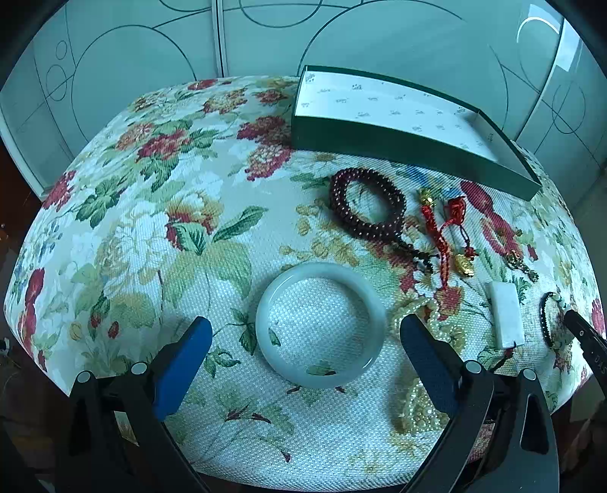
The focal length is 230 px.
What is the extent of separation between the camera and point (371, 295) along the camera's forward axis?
13.2 cm

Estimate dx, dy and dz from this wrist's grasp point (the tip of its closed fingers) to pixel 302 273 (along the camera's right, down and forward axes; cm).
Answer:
(-0.2, -2.3, 0.4)

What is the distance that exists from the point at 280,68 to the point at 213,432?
529 millimetres

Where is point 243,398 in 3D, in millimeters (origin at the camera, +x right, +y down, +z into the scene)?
(-32, 74, 100)

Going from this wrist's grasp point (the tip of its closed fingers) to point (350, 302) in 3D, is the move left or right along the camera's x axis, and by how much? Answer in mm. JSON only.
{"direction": "right", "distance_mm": 26}

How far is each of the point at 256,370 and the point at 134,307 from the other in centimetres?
9.0

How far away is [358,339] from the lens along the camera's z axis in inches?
4.73

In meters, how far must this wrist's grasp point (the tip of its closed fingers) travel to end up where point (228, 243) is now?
0.07

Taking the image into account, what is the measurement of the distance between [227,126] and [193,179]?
0.09 m

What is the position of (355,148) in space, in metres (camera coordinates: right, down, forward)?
(0.045, -0.096, 0.193)

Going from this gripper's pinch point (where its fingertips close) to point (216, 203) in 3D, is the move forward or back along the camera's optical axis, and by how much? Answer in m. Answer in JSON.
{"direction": "forward", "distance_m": 0.033}

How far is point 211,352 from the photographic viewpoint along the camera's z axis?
111mm

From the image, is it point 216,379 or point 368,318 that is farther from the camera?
point 368,318

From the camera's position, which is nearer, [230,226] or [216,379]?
[216,379]

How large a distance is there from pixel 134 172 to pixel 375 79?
14.33 inches

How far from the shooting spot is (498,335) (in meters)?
0.12

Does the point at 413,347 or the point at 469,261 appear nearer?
the point at 413,347

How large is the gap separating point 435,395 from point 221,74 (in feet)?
1.85

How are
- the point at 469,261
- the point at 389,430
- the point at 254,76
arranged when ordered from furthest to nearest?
1. the point at 254,76
2. the point at 469,261
3. the point at 389,430

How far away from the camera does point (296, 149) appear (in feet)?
0.66

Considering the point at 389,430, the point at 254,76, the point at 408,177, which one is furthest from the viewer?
the point at 254,76

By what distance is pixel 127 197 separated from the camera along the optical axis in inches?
6.55

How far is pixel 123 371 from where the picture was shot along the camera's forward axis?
3.78 inches

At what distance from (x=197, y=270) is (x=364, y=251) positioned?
108 millimetres

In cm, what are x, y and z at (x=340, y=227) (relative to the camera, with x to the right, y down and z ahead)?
(2.3, -1.8, 15.8)

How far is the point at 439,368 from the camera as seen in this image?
70 millimetres

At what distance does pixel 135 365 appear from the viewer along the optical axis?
0.206 ft
